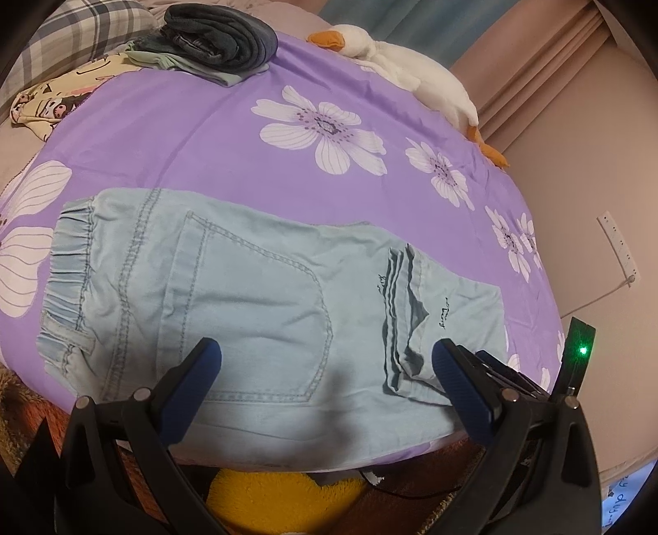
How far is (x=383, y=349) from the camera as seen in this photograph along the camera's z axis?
19.5cm

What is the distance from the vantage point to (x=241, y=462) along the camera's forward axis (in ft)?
0.34

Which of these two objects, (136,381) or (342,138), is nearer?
(136,381)

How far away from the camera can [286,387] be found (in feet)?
0.45

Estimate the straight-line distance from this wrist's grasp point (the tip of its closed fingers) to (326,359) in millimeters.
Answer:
40

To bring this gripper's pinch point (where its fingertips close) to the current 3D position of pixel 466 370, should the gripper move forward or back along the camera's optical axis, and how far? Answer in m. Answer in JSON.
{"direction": "back", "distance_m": 0.050}

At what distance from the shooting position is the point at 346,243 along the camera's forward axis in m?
0.22

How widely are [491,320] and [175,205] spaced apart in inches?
15.08

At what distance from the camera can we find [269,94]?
0.34m

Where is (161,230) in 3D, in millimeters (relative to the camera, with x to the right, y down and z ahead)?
(-98, -23, 121)

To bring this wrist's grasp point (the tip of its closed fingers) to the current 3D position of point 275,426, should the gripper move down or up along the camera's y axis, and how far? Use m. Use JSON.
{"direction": "down", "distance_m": 0.054}

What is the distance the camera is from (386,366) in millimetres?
187

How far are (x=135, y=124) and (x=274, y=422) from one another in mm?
307

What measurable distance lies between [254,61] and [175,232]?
1.198 feet

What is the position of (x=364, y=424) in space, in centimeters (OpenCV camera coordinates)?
(2.4, 10.7, 15.1)

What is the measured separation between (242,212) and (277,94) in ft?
1.03

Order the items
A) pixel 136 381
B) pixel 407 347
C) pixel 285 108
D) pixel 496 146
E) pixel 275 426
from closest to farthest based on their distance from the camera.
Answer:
1. pixel 136 381
2. pixel 275 426
3. pixel 407 347
4. pixel 285 108
5. pixel 496 146

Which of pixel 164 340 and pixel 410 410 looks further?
pixel 410 410

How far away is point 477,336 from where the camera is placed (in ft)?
0.90

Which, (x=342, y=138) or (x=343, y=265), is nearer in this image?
(x=343, y=265)

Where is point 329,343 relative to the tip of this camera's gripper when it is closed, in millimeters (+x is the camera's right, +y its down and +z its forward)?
(0, 16, 40)

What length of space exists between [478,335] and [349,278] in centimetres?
20.1

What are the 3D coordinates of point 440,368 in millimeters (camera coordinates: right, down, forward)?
(50, 45, 101)

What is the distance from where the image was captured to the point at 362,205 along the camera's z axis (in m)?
0.29

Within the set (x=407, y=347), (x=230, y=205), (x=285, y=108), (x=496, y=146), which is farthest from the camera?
(x=496, y=146)

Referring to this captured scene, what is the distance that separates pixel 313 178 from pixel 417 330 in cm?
19.3

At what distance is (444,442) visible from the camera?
0.620 ft
